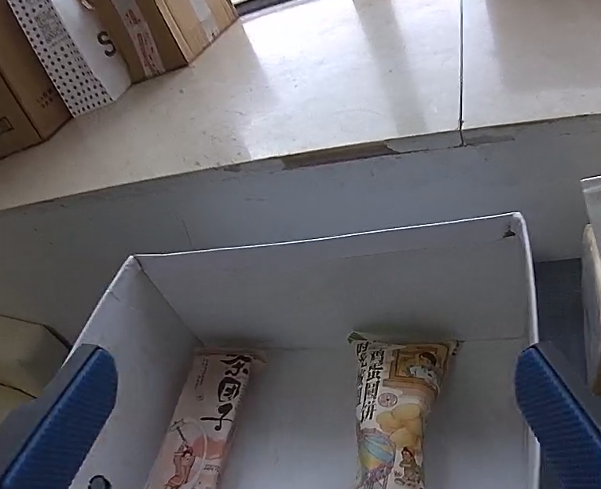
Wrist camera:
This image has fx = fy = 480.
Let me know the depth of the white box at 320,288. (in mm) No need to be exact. 328 millimetres
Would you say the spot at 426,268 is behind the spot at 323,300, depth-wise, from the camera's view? No
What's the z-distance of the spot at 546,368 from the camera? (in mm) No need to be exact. 94 millimetres
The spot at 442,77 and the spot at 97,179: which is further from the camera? The spot at 97,179
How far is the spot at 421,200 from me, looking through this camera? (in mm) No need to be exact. 361 millimetres
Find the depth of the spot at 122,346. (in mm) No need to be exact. 348 millimetres
